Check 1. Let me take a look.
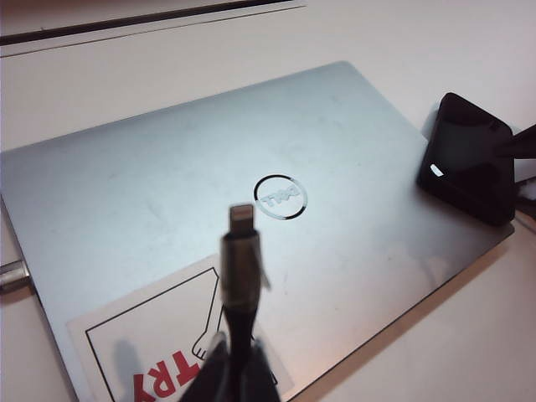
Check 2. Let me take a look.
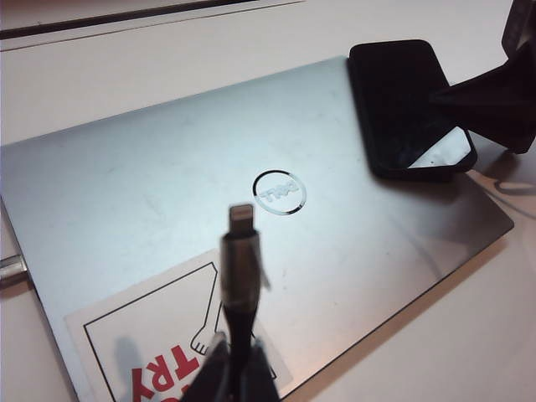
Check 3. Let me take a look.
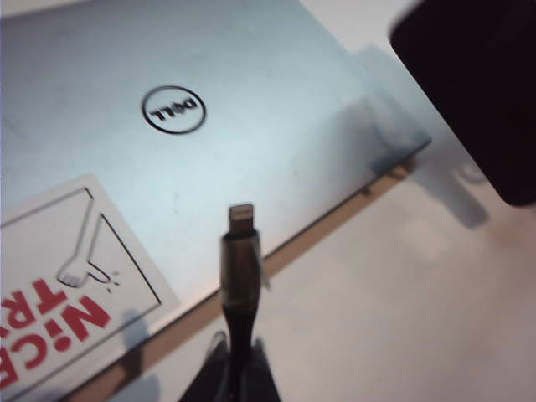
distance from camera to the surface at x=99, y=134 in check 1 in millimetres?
roughly 280 millimetres
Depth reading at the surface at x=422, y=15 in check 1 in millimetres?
roughly 527 millimetres
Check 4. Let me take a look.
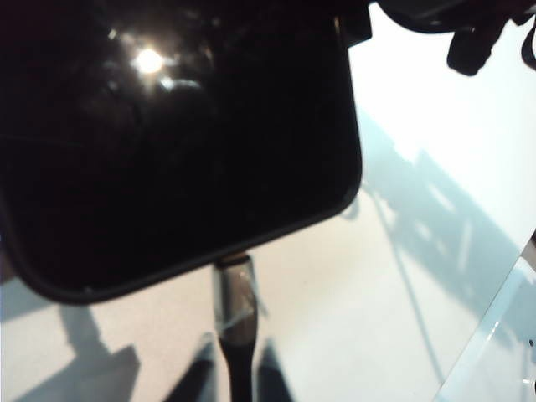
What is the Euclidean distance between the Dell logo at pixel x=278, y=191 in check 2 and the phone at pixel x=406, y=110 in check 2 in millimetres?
roughly 158 millimetres
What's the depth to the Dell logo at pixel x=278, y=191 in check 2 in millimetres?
roughly 281 millimetres
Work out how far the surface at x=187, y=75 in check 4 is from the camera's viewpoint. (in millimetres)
roughly 72 millimetres
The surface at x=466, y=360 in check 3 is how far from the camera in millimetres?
roughly 238 millimetres
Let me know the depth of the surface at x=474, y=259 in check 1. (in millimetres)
roughly 285 millimetres
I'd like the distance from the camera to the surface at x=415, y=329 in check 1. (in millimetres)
roughly 264 millimetres
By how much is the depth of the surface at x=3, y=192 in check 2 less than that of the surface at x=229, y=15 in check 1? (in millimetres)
199 millimetres
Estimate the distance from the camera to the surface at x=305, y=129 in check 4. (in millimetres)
roughly 86 millimetres
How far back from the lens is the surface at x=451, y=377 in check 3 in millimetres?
roughly 230 millimetres
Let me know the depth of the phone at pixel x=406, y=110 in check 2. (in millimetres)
roughly 351 millimetres
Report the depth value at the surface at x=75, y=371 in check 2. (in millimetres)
roughly 192 millimetres
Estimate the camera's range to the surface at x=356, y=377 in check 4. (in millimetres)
roughly 212 millimetres
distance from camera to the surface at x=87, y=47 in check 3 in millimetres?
roughly 253 millimetres
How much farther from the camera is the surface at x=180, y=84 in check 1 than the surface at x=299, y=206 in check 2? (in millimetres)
79 millimetres
